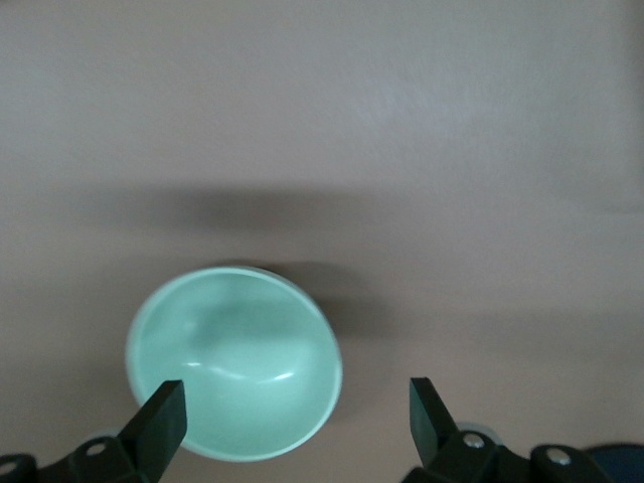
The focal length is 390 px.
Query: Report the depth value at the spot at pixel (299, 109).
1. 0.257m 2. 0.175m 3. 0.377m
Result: 1
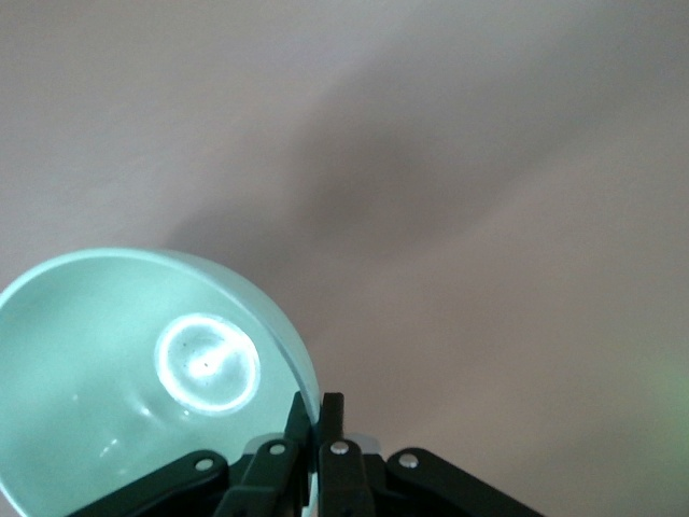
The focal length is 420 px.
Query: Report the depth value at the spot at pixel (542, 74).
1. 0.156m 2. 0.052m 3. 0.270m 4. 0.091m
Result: 3
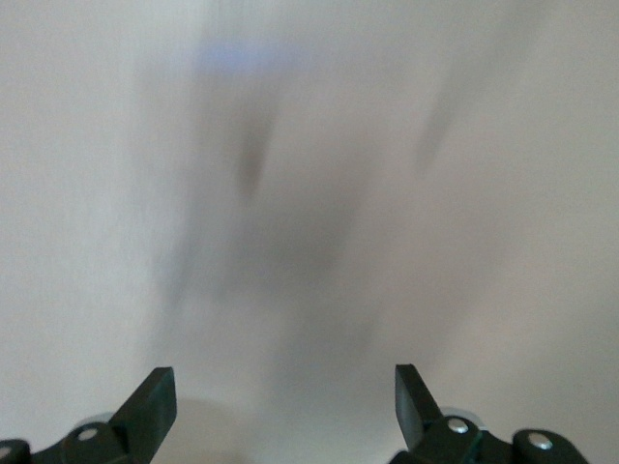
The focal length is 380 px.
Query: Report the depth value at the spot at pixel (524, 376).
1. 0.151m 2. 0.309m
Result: 2
